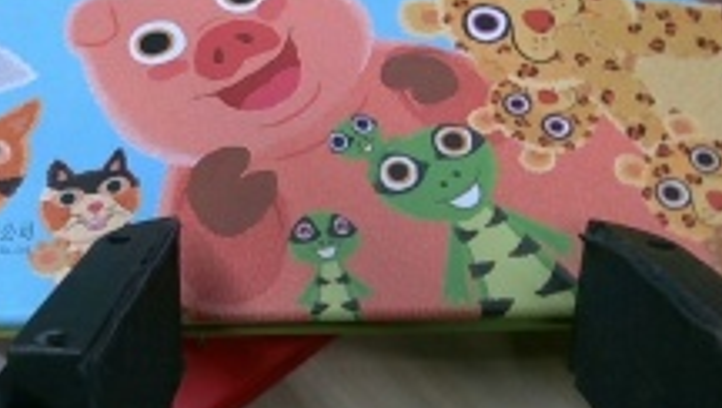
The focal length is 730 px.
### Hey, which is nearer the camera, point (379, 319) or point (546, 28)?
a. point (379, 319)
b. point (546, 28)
a.

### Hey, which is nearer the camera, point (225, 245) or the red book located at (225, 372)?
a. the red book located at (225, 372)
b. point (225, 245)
b.

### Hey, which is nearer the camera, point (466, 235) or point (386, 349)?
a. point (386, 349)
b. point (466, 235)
b.

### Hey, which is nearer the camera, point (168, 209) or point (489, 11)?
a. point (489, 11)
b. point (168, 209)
b.

